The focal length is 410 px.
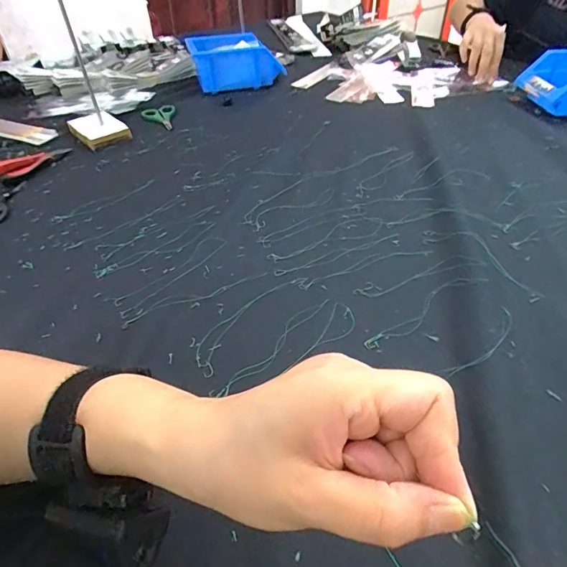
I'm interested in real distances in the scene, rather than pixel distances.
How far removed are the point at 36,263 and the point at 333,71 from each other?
0.766 metres

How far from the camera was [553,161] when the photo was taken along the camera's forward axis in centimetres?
60.8

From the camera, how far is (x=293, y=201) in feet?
1.801

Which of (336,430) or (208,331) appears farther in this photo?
(208,331)

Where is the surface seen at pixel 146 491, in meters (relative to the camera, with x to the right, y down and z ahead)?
(-0.078, 0.118, 0.236)

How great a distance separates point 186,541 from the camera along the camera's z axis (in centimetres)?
25.9

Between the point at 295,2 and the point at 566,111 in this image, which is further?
the point at 295,2

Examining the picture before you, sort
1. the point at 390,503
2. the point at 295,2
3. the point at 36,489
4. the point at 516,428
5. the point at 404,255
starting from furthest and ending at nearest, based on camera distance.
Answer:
the point at 295,2
the point at 404,255
the point at 516,428
the point at 36,489
the point at 390,503

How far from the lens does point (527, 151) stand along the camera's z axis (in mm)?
628

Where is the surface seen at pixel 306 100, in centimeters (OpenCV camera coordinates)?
(4.5, -35.1, 79.7)

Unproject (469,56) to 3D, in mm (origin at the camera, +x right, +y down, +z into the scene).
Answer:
(371, -453, 826)

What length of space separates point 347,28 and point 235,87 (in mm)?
440

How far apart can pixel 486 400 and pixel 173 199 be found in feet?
1.429

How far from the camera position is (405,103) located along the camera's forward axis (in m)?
0.787

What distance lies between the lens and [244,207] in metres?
0.534

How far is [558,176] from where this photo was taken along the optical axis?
22.68 inches

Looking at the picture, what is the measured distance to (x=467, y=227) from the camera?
48.7 centimetres

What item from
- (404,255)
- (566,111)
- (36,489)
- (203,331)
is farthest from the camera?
(566,111)

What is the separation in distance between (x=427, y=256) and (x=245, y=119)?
1.477 feet

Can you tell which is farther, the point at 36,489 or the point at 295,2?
the point at 295,2

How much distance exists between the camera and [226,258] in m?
0.459

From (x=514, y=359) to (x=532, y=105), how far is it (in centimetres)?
62.1

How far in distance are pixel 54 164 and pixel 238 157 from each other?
0.279m
